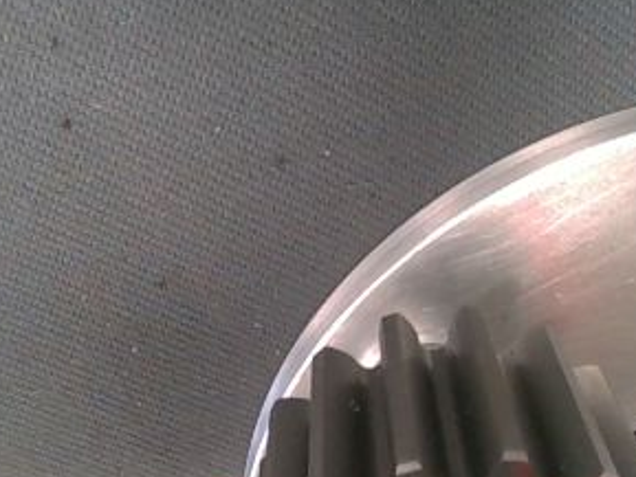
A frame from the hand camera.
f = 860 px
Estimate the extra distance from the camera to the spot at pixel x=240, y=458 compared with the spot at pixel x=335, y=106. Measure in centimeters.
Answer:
2.1 centimeters
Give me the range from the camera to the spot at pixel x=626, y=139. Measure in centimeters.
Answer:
9.6 centimeters
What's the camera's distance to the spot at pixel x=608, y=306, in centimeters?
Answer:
10.5 centimeters
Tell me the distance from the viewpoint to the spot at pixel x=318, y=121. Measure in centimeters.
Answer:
10.2 centimeters
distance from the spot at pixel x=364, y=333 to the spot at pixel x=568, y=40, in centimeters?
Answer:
4.2 centimeters
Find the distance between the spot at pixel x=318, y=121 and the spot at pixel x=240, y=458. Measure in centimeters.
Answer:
5.1 centimeters
